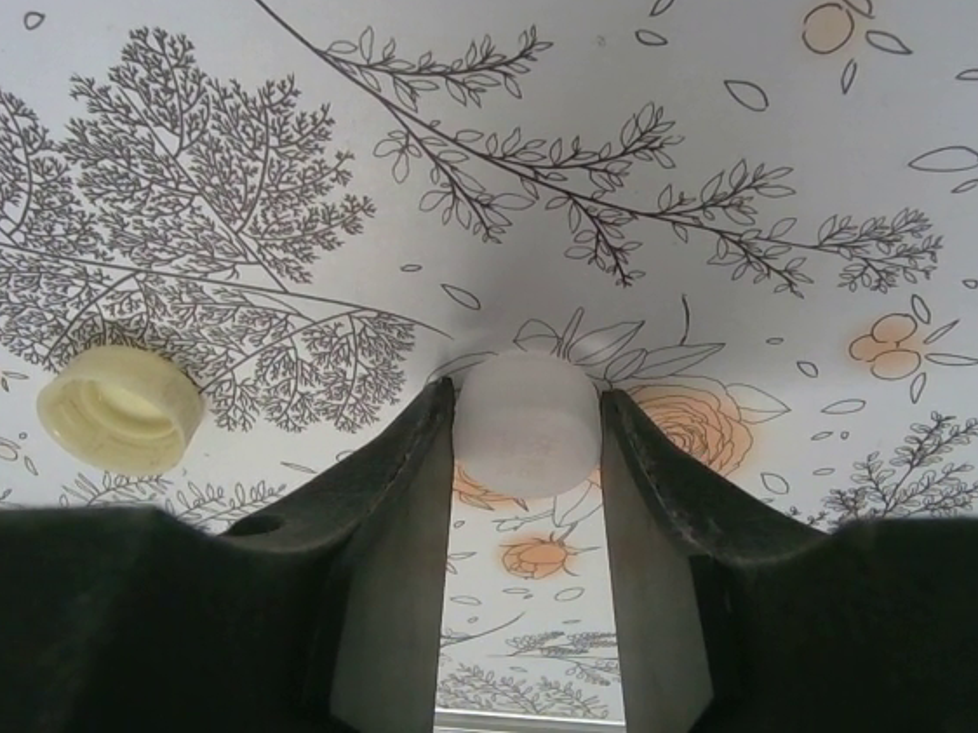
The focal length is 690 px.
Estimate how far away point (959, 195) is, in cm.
11.6
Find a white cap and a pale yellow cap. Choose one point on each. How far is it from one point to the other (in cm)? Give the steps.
White cap: pixel (528, 420), depth ≈ 13.7 cm
Pale yellow cap: pixel (122, 410), depth ≈ 15.6 cm
Gap in the image plane ≈ 9.4 cm
Depth gap = 15.6 − 13.7 = 1.9 cm
Straight-line distance = √(gap in the image plane² + depth gap²) = √(9.4² + 1.9²) = 9.6 cm
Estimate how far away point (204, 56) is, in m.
0.11
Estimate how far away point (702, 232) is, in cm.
12.3
